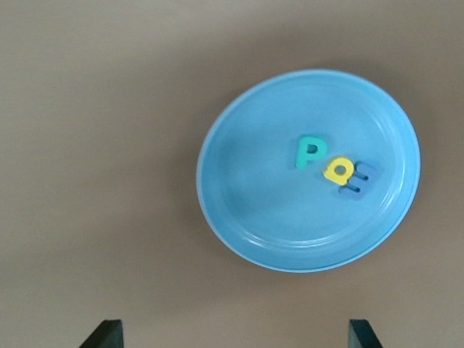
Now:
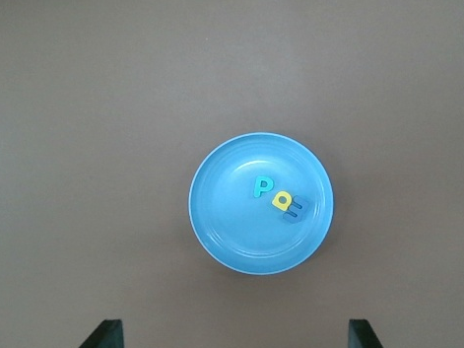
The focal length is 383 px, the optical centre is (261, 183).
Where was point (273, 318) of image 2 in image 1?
[315, 312]
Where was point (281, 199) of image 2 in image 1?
[338, 169]
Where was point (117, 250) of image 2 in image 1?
[97, 243]
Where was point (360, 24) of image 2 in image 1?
out of view
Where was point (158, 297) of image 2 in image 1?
[161, 295]
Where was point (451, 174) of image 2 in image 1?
out of view
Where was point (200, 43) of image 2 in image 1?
out of view
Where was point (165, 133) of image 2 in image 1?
[147, 69]
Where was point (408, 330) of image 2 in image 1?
out of view
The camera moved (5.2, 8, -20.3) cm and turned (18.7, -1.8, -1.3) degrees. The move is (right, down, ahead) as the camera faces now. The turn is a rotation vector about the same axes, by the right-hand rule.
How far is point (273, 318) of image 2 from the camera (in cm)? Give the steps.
In image 1: (315, 312)
Lens distortion: small
With the camera's turn undone = (315, 312) rotated by (-18.7, 1.8, 1.3) degrees = (334, 478)
Parallax in y = 478 - 318 = 160 px
Pixels from centre = 478 - 183 = 295 px
Depth = (focal length * move down - pixels from centre * move ahead) / parallax = (383 * 8 - 295 * (-20.3)) / 160 = (3064 - (-5988.5)) / 160 = 9052.5 / 160 = 56.6 cm
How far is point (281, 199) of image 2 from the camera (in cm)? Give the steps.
In image 1: (338, 169)
Lens distortion: small
With the camera's turn undone = (338, 169) rotated by (-18.7, 1.8, 1.3) degrees = (353, 300)
Parallax in y = 300 - 199 = 101 px
Pixels from centre = 300 - 183 = 117 px
Depth = (focal length * move down - pixels from centre * move ahead) / parallax = (383 * 8 - 117 * (-20.3)) / 101 = (3064 - (-2375.1)) / 101 = 5439.1 / 101 = 53.9 cm
